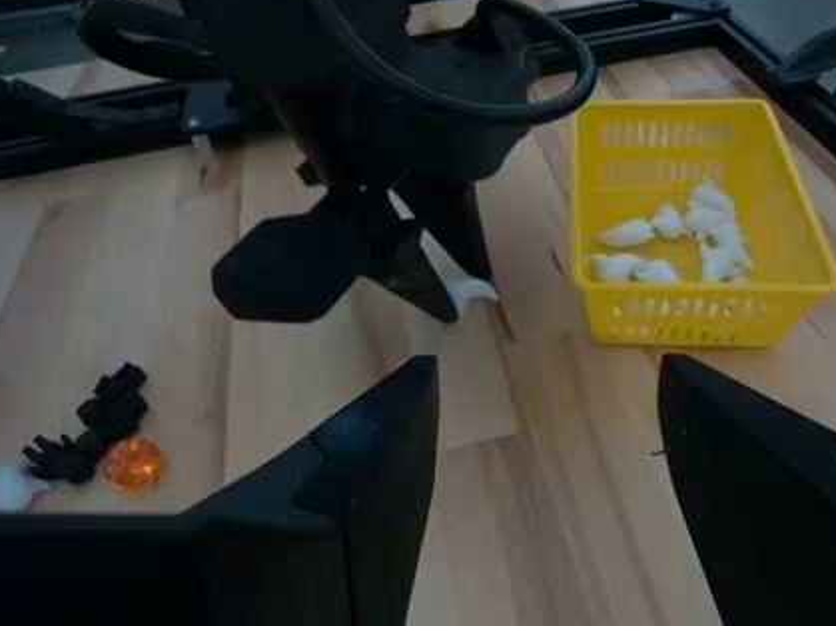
Q: Sideways move to line up with the yellow bin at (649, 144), please. Reply in plain English.
A: Roughly 0.087 metres to the right for the yellow bin.
